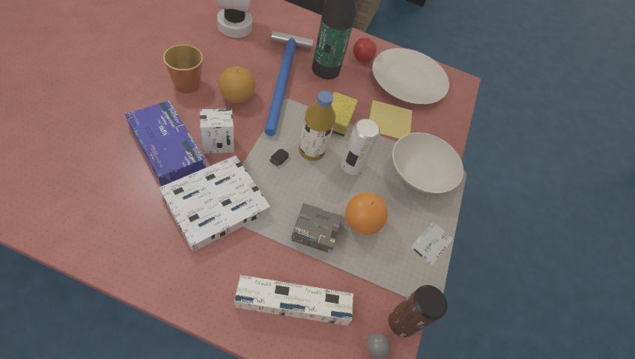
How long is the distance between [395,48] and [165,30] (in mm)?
631

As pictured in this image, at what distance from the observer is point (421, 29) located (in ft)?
8.069

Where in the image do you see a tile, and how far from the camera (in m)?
[391,119], 0.985 m

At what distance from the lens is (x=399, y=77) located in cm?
107.4

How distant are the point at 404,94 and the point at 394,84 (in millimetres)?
42

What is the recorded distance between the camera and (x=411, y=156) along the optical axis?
3.026ft

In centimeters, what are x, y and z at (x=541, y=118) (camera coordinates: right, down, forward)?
(123.7, -33.7, 218.7)

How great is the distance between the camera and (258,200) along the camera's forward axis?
2.521 feet

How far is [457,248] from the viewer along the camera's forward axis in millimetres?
1650

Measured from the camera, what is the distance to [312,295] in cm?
67.7

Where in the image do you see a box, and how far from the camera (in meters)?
(293, 300), 0.667 meters

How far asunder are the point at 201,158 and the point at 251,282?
276 mm

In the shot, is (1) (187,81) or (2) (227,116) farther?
(1) (187,81)

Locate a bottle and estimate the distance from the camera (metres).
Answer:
[317, 127], 0.782 metres

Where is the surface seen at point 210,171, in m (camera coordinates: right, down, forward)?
(-0.211, -0.016, 0.786)

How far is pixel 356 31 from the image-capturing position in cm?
115.8

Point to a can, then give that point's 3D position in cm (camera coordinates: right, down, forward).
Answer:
[359,146], at (8.4, -6.4, 78.4)

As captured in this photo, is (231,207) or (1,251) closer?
(231,207)

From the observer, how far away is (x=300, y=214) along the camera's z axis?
765mm

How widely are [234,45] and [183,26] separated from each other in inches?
5.73

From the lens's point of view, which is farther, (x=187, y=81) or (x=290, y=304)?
(x=187, y=81)
